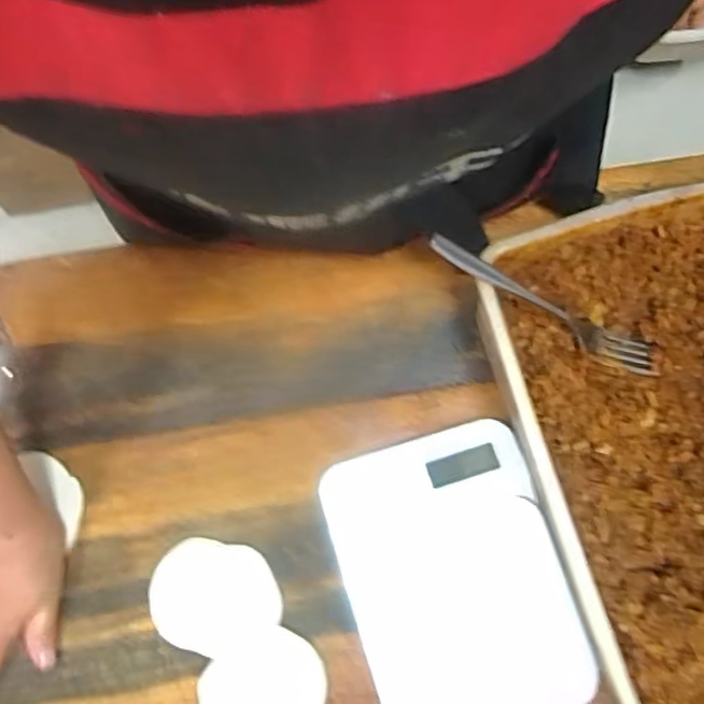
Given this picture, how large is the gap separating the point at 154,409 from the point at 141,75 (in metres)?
0.382

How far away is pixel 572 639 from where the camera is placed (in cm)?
46.0

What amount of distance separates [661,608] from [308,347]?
30.2 cm

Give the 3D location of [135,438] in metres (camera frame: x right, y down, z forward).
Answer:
(-0.165, 0.066, 0.519)

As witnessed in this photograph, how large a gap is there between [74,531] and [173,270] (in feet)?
0.689

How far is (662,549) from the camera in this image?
470 mm

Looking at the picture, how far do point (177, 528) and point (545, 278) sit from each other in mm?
321

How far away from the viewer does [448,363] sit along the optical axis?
1.712ft

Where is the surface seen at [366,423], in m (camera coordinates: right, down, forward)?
(0.011, 0.055, 0.526)

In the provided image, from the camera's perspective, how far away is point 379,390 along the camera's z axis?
1.718 feet

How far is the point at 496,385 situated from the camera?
522mm

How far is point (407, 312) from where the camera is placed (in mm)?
532

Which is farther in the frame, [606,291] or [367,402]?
[367,402]

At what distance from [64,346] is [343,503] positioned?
0.246m

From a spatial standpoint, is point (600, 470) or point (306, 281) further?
point (306, 281)

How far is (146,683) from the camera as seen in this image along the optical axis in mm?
485

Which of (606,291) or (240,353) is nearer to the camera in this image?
(606,291)

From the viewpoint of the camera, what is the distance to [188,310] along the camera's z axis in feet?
1.762

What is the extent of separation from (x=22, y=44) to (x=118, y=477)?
39.8 centimetres

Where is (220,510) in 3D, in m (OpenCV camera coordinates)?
(-0.099, 0.119, 0.510)

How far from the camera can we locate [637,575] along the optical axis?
0.452 meters
